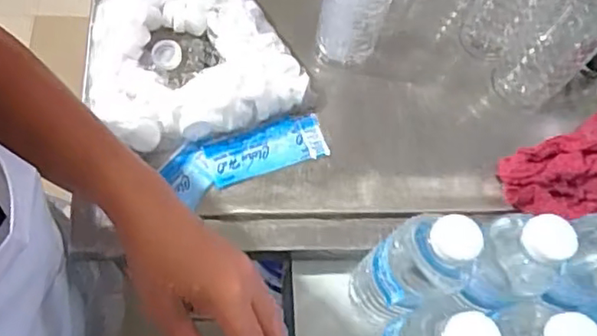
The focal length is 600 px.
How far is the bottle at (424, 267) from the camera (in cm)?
47.6
